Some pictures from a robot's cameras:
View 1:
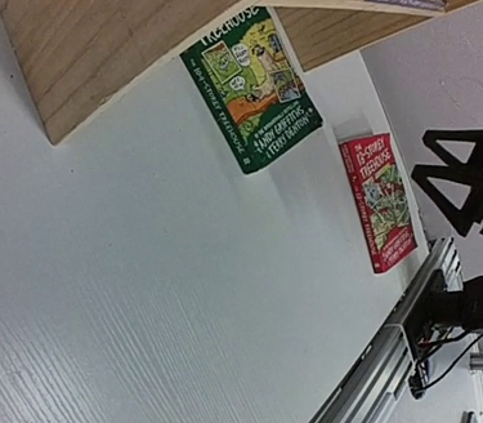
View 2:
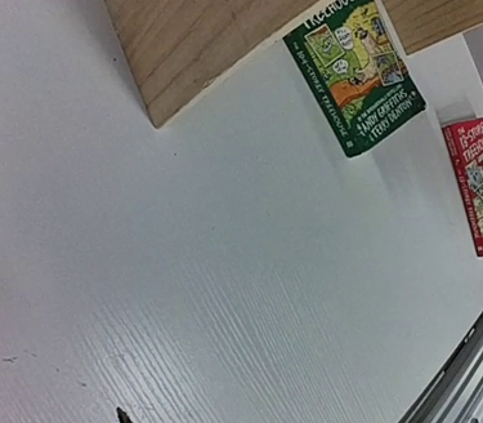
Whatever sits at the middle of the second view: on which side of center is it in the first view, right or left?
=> left
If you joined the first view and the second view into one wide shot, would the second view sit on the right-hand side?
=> no
